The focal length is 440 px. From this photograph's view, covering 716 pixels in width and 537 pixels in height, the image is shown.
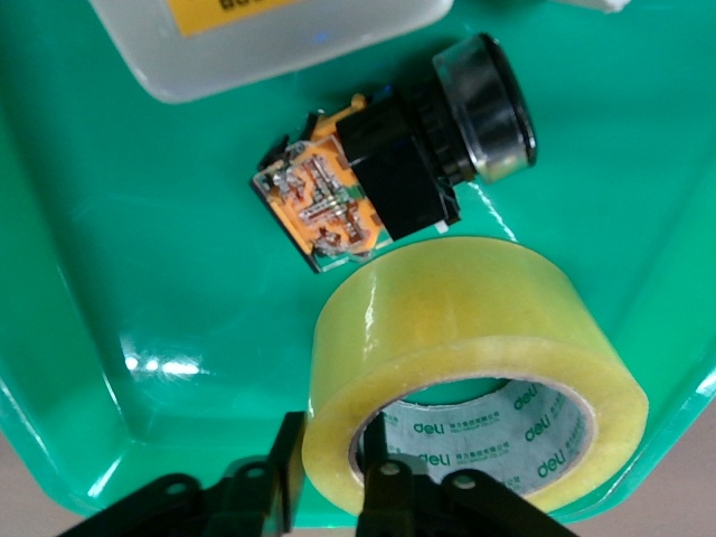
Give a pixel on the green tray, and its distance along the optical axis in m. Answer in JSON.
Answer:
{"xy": [134, 224], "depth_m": 0.141}

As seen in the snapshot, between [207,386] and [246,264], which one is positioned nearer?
[246,264]

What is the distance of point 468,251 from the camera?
0.462ft

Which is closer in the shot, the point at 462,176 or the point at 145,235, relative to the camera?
the point at 462,176

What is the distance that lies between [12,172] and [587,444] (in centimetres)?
19.6

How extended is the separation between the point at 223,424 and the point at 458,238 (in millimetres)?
143

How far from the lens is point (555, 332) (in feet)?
0.38

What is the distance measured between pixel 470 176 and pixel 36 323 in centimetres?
15.0

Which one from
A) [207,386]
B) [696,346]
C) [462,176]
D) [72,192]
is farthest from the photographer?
[207,386]

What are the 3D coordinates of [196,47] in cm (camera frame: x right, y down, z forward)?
(-2.7, -3.6, 6.9)

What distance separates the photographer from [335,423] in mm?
128

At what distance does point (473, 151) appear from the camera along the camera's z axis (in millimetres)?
99

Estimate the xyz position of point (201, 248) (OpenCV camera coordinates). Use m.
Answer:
(-0.054, -0.008, 0.148)

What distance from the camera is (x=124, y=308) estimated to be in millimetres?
162

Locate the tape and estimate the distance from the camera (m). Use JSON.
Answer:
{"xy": [470, 303], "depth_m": 0.122}

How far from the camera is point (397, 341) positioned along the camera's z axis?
0.391 feet

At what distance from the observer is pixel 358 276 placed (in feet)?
0.50

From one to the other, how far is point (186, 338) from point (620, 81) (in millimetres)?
171

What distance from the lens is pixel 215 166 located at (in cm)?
13.0
